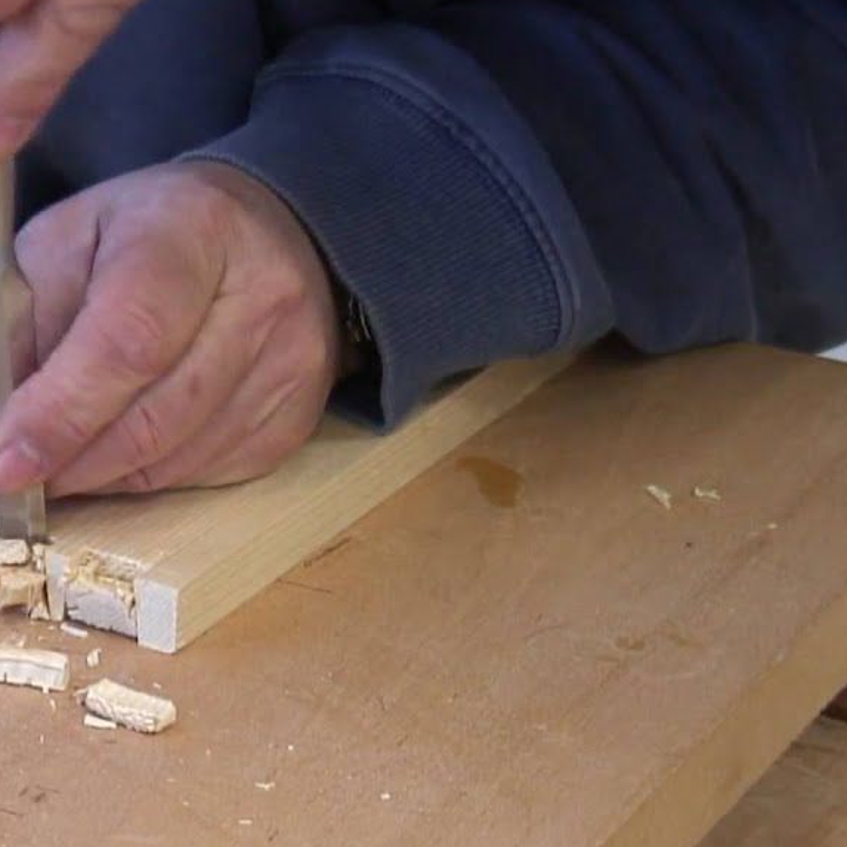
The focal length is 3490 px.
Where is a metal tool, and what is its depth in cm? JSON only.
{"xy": [5, 314], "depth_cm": 89.3}
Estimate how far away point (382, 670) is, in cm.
83.9
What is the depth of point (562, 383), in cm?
98.6
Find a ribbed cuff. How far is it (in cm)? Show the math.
Pixel: (419, 206)
Endpoints: (300, 48), (516, 354)
Size in the image = √((516 - 300)² + (354 - 48)²) = 375 px
Real size ≈ 10.1 cm
Distance = focal length · real size / size in the image = 3490 · 10.1 / 375 = 94.0 cm
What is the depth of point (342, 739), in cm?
81.4
